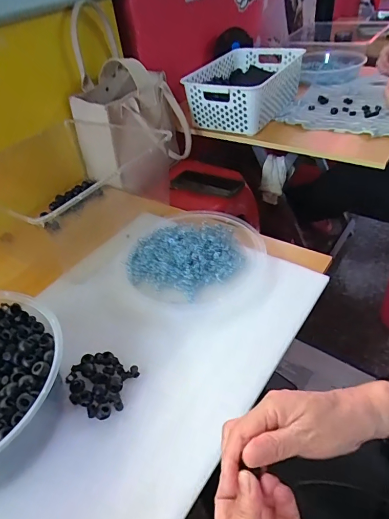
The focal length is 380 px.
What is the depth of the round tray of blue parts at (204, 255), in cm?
63.8
